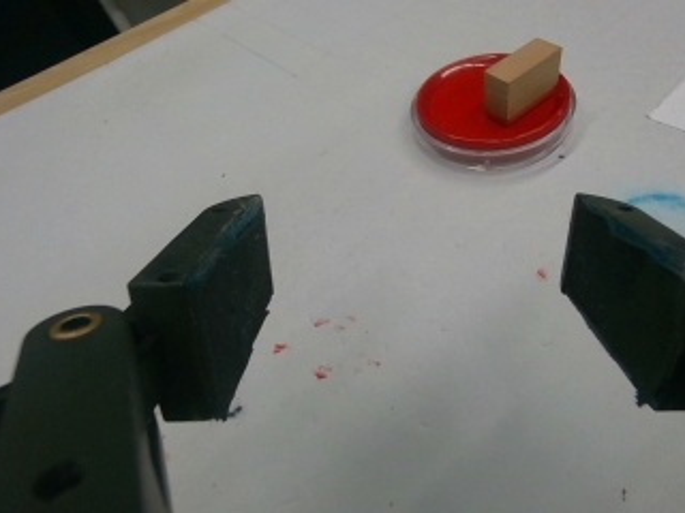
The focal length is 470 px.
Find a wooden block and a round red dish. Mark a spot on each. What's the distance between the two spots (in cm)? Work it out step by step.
Wooden block: pixel (521, 78), depth ≈ 20.2 cm
Round red dish: pixel (454, 120), depth ≈ 22.6 cm
Gap in the image plane ≈ 2.8 cm
Depth gap = 22.6 - 20.2 = 2.4 cm
Total distance = sqrt(gap in the image plane^2 + depth gap^2) = sqrt(2.8^2 + 2.4^2) = 3.7 cm
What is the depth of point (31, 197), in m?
0.266
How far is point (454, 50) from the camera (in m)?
0.290
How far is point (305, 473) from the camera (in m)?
0.151
